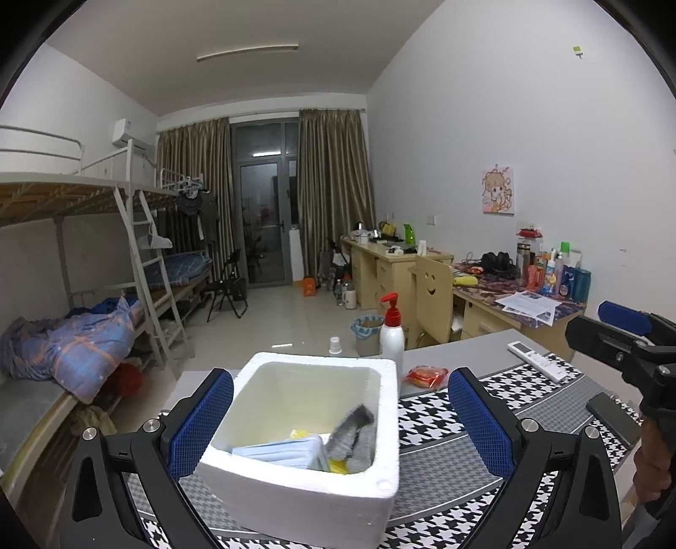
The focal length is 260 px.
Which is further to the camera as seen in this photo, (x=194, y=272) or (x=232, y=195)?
(x=232, y=195)

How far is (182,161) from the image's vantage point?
3.002 meters

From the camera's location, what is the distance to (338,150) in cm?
343.2

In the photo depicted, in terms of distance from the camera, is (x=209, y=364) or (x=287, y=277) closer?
(x=209, y=364)

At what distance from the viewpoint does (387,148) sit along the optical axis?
9.569 feet

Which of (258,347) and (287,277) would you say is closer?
(258,347)

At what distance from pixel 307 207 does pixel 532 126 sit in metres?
3.105

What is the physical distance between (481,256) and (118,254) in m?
3.652

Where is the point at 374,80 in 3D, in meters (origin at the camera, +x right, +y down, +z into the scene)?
(0.495, -3.051, 2.753)

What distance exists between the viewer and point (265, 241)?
378.8 centimetres

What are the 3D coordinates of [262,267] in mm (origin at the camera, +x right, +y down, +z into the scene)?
(-1204, -411, 3889)

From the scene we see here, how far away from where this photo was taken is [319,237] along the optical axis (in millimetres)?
3709

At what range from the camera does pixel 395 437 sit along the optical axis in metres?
0.179

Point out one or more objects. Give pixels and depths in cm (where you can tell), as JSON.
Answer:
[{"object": "light blue folded mask", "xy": [284, 451], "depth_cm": 19.0}, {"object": "houndstooth cloth", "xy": [439, 422], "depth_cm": 37.4}, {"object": "grey sock", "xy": [354, 435], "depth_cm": 25.6}, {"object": "dark phone", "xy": [612, 419]}, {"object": "white foam box", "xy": [313, 427], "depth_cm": 31.4}]

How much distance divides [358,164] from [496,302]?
10.906 feet

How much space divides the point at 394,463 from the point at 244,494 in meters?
0.123

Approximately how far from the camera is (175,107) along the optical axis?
101.72 inches

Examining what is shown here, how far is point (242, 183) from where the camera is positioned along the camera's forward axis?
136.78 inches
